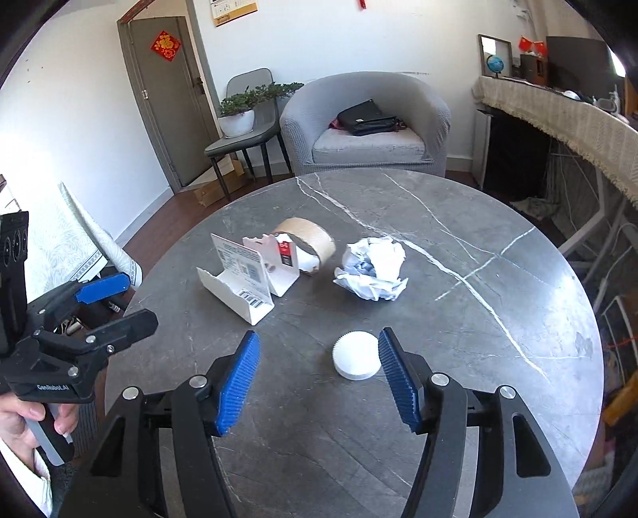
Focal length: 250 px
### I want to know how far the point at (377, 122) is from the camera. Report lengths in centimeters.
The point at (377, 122) appears at a camera distance of 98.0 cm.

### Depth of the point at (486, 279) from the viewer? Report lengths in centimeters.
In this image, the depth of the point at (486, 279) is roughly 16.9 cm.

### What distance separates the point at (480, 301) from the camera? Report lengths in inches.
The range from the camera to the point at (480, 301) is 6.2 in.

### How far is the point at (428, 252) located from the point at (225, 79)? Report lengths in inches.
Between the point at (428, 252) and the point at (225, 79), the distance is 71.3 in.

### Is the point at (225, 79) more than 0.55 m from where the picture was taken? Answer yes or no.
yes

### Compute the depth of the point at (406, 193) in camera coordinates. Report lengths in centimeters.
The z-distance from the camera to the point at (406, 193) is 28.0 cm.

